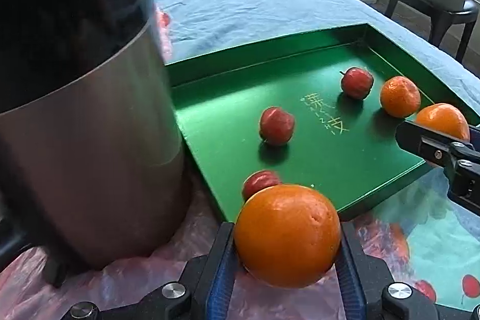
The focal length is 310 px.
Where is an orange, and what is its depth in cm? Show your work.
Position in the image: (286, 229)
Edges: (237, 217), (336, 253)
Size in pixels = √((336 - 237)² + (253 - 217)²) = 105 px
Physical size ≈ 3.6 cm
Distance = focal length × physical size / size in pixels = 310 × 3.6 / 105 = 10.6 cm
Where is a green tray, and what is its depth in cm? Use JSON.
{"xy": [343, 150], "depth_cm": 29.2}
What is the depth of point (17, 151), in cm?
10.1
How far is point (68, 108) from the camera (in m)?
0.11
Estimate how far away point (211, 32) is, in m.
0.39
